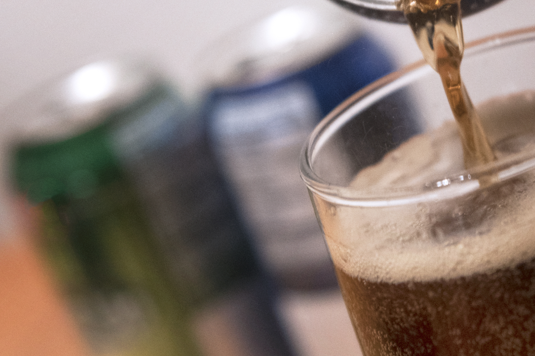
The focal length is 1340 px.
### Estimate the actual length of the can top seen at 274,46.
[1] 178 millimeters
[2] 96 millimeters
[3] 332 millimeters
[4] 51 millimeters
4

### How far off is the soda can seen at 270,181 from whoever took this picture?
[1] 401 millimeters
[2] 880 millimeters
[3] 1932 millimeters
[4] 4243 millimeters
1

